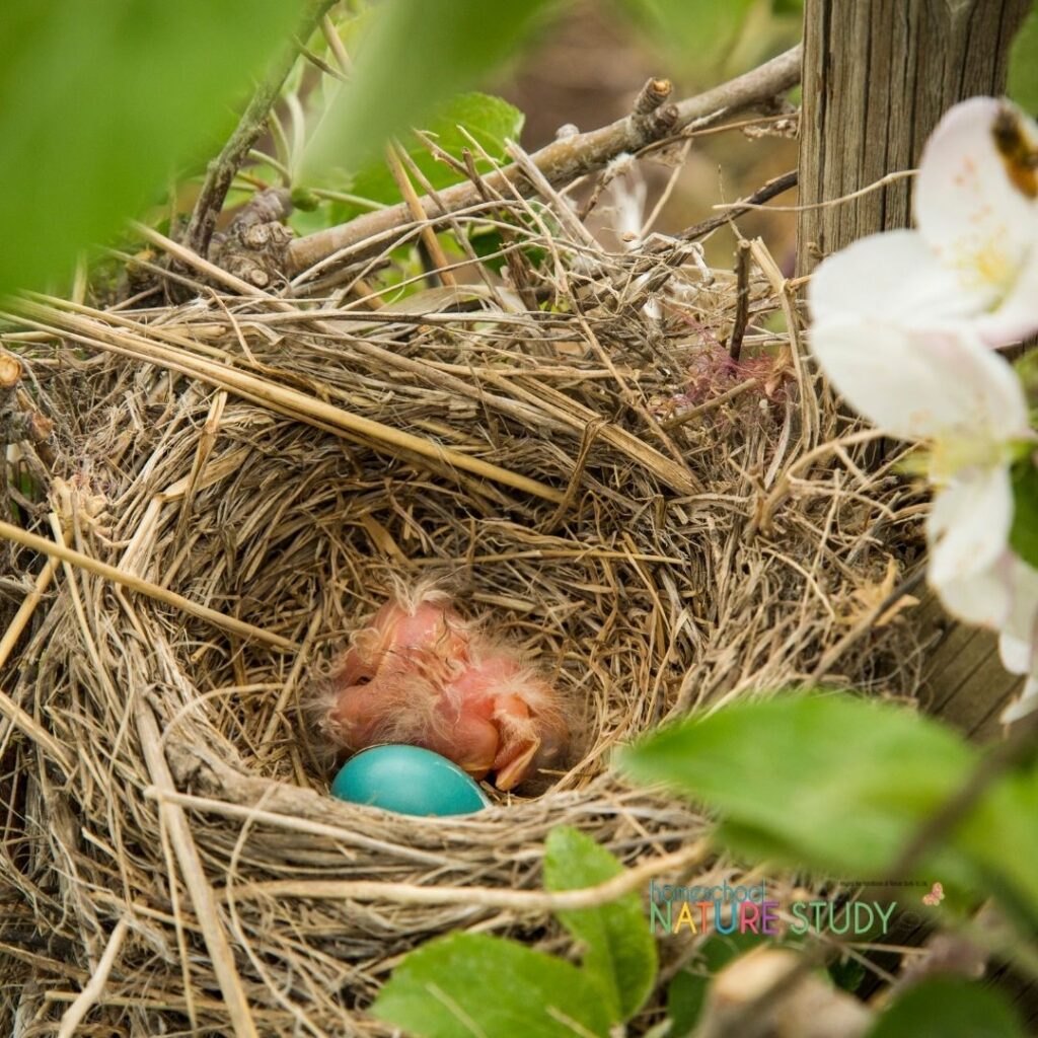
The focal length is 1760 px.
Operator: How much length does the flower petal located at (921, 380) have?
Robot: 2.6 cm
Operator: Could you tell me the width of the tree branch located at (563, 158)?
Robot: 0.8 cm
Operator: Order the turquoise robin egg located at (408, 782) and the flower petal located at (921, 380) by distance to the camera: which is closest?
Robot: The flower petal
